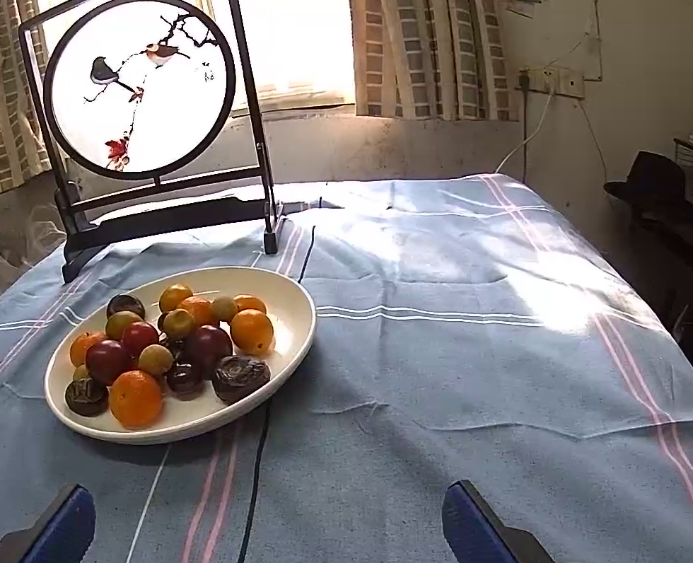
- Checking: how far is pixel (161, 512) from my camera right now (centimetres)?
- 23.0 cm.
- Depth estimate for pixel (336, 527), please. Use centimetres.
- 22.1 cm.
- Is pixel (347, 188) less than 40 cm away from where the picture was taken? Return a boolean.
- False
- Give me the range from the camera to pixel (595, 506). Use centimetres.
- 21.0 cm.
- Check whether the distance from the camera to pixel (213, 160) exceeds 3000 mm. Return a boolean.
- False
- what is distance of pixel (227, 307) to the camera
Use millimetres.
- 373 mm.
